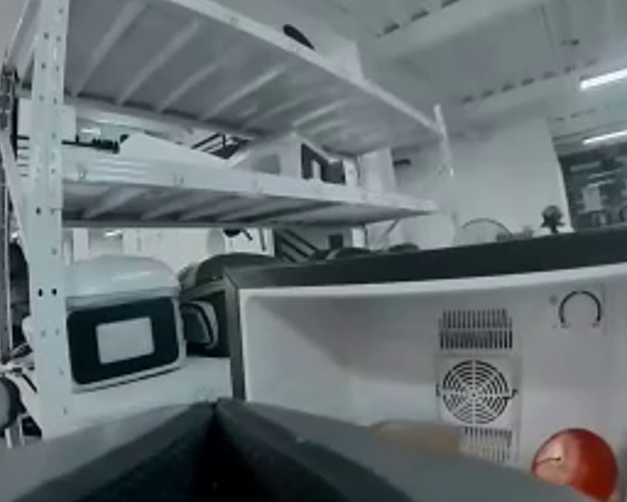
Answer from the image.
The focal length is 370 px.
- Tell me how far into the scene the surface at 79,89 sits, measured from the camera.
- ~94.2 centimeters.
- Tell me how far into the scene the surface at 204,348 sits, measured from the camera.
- ~86.3 centimeters.
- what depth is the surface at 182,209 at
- ~111.5 centimeters.
